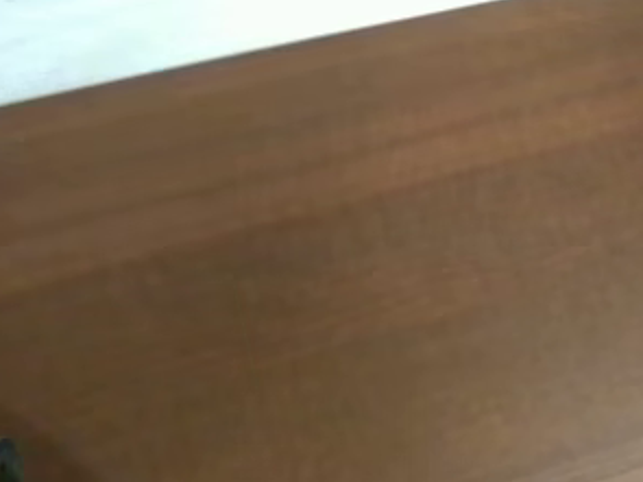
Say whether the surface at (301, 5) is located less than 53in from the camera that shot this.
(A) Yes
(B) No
A
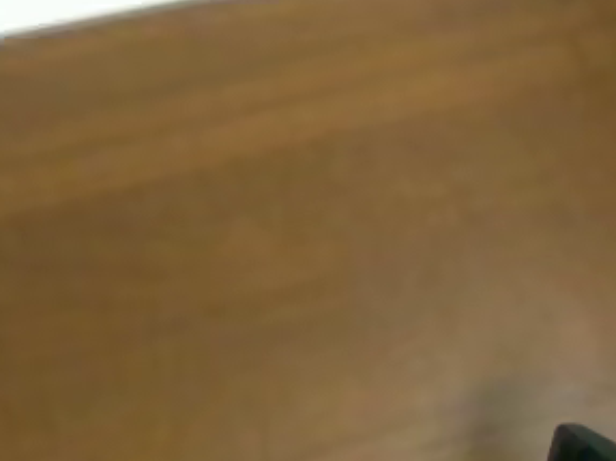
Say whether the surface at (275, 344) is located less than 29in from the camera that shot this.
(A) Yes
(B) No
A
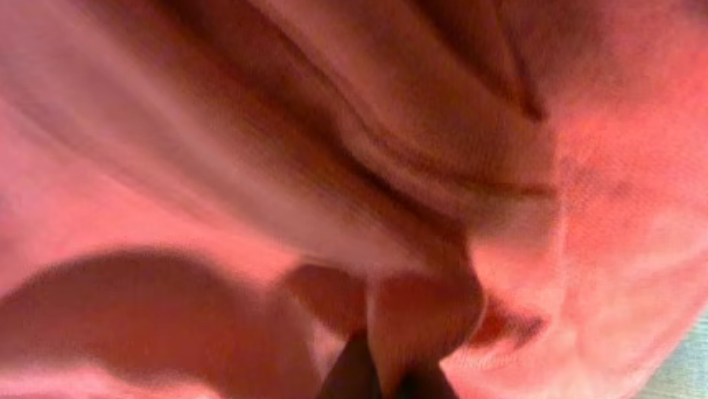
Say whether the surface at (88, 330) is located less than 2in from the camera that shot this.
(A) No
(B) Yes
A
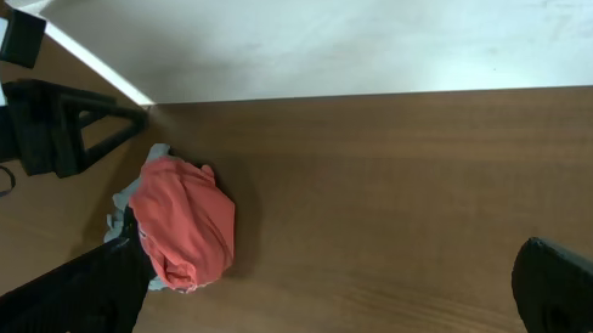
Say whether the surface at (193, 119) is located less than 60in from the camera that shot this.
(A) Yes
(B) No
A
